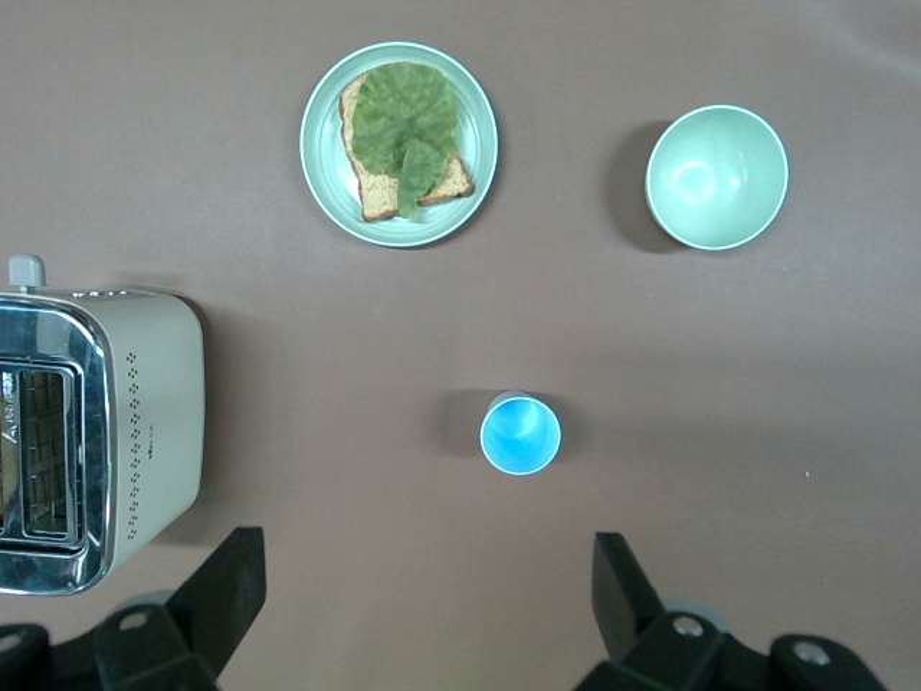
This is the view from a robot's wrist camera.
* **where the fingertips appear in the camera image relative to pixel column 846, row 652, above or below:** above
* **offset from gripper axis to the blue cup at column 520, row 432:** right: 6.9 cm; down: 6.4 cm
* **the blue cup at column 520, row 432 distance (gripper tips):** 44.8 cm
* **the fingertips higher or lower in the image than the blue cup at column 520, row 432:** lower
